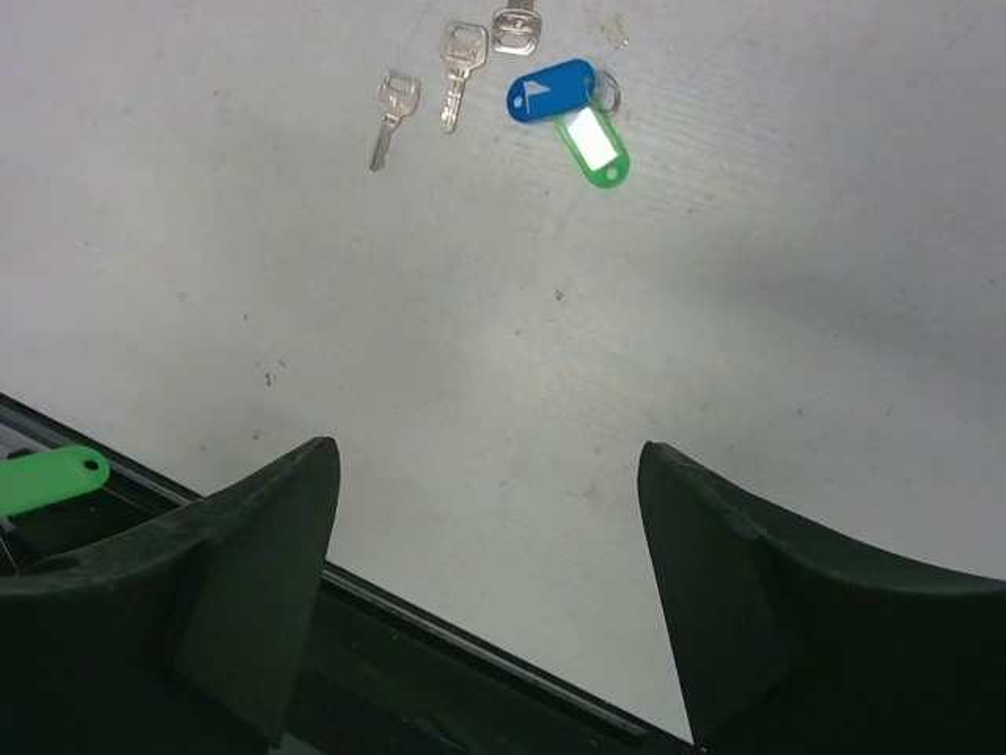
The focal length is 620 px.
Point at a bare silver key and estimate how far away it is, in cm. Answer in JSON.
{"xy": [514, 24], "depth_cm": 30.1}
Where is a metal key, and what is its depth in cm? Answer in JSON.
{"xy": [400, 90], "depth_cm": 32.8}
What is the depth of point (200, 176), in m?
0.38
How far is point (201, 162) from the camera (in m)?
0.38
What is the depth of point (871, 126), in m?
0.26
